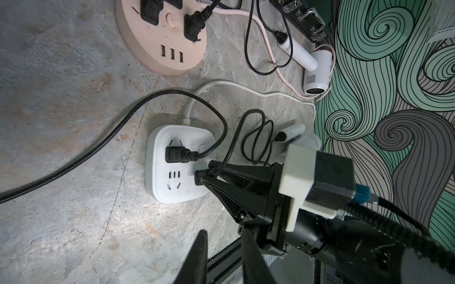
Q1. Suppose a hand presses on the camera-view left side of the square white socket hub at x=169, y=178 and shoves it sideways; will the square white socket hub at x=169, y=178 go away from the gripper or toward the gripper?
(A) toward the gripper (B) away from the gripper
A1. A

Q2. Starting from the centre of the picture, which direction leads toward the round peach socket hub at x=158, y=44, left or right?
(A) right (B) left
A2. B

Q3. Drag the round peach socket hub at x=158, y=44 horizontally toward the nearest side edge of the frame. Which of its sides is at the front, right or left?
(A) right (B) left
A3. B

